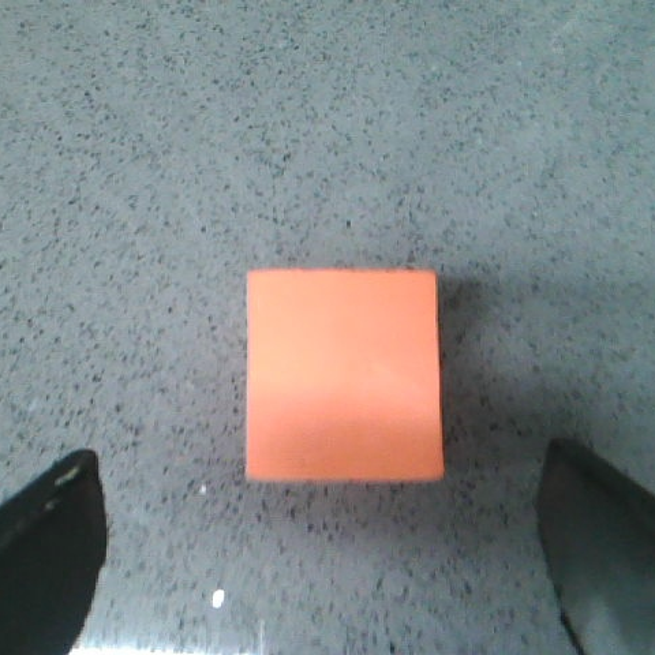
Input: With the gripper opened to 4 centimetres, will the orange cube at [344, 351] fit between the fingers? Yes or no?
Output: no
